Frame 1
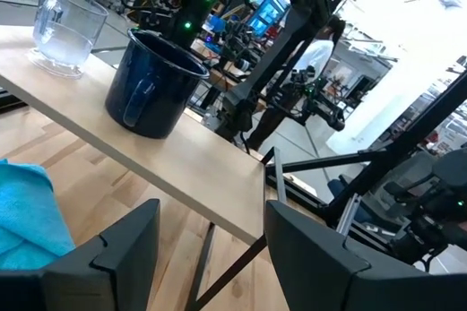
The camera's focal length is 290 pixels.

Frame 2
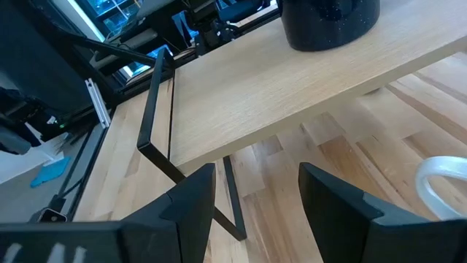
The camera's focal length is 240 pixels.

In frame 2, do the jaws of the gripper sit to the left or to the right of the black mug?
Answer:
Left.
